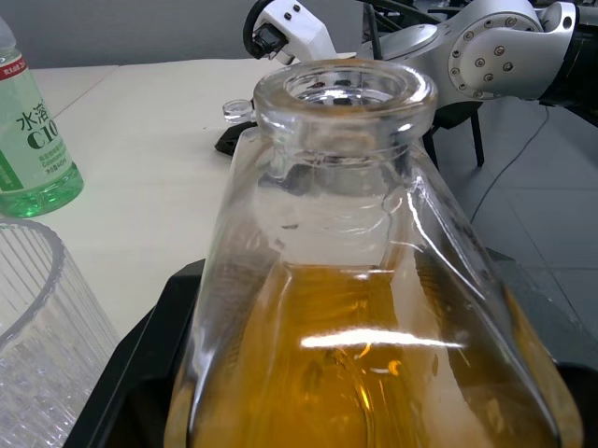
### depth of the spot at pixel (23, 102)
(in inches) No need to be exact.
10

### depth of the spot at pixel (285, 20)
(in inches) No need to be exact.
11

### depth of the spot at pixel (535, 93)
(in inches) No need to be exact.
10

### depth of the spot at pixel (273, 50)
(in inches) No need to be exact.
11

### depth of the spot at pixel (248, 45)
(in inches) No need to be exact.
11

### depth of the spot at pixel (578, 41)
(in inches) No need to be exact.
9

